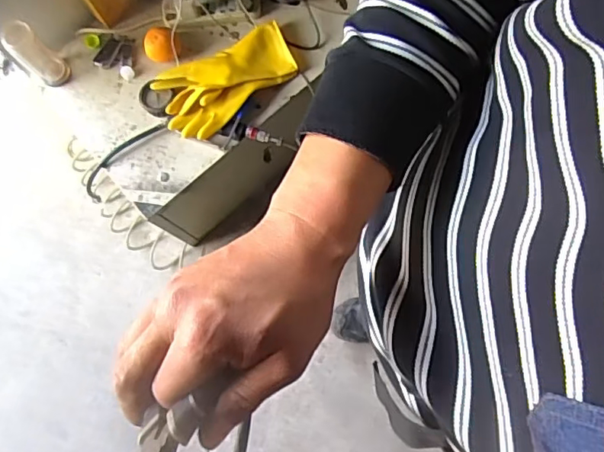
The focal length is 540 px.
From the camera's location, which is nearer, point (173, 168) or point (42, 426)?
point (173, 168)

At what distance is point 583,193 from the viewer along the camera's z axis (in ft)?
0.832

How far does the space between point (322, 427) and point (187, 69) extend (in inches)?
31.55

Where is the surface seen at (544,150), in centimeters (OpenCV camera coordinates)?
(12.0, -3.8, 27.6)

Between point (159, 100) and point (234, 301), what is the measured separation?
728mm

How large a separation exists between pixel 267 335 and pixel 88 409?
1.088 m

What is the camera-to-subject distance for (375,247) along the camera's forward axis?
1.308ft

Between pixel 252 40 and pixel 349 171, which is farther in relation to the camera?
pixel 252 40

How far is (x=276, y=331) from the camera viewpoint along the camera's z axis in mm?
285

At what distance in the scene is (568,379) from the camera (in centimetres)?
24.7

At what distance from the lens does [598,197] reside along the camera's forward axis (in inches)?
9.66

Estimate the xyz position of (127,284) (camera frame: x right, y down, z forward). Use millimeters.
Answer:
(-405, 136, 1238)

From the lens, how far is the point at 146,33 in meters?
0.905

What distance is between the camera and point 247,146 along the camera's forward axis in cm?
106.9

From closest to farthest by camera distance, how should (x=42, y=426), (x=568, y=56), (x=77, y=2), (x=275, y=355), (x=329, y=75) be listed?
(x=568, y=56) → (x=275, y=355) → (x=329, y=75) → (x=77, y=2) → (x=42, y=426)

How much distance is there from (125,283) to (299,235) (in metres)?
1.023

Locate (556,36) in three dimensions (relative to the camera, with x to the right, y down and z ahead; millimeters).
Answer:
(117, -88, 253)

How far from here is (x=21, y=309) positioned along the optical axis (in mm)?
1215

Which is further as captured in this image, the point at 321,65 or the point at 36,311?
the point at 36,311

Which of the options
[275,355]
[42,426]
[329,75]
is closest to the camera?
[275,355]

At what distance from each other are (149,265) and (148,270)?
0.43 inches

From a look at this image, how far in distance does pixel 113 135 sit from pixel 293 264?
0.757 meters

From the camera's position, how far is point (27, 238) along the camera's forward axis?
4.077 feet
